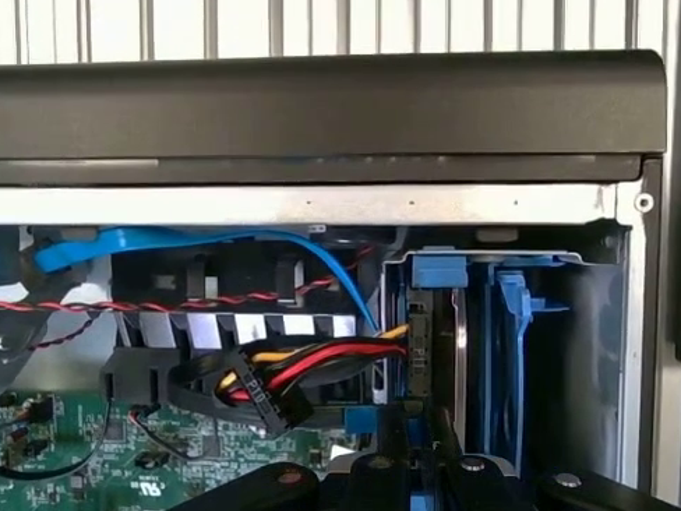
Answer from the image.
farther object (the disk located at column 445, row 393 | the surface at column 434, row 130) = The disk located at column 445, row 393.
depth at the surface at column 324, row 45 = 33.0 centimetres.
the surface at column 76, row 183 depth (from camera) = 16.3 centimetres.
